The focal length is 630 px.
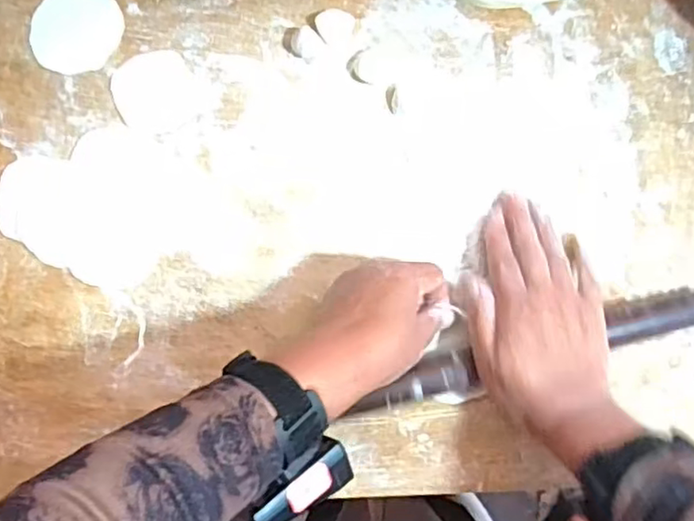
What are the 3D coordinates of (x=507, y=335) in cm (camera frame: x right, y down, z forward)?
(11.3, 5.2, 45.5)

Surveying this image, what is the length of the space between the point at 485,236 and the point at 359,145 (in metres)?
0.126

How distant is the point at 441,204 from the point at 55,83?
33.9cm

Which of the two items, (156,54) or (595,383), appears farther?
(156,54)

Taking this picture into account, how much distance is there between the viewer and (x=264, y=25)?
528 millimetres

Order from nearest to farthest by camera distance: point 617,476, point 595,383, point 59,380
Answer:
point 617,476, point 595,383, point 59,380

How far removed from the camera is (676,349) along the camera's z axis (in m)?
0.526

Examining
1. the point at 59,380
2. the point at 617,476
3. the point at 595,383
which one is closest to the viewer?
the point at 617,476

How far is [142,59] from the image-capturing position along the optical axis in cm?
52.0

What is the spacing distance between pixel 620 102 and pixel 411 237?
21.5 cm

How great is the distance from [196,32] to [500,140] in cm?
27.5

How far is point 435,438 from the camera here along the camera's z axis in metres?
0.508

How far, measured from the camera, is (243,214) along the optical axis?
0.513 metres

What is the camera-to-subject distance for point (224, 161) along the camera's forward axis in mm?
516

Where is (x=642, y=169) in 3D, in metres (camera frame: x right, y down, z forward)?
(0.248, -0.077, 0.536)

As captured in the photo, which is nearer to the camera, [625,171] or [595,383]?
[595,383]

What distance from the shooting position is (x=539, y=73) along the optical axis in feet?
1.770

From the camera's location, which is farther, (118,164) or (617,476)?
(118,164)

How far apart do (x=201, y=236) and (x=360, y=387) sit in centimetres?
19.8

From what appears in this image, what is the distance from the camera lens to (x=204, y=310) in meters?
0.507

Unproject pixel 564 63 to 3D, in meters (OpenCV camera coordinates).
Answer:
(0.187, -0.170, 0.540)

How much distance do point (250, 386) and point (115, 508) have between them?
0.303ft

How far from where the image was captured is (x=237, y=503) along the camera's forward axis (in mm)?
334
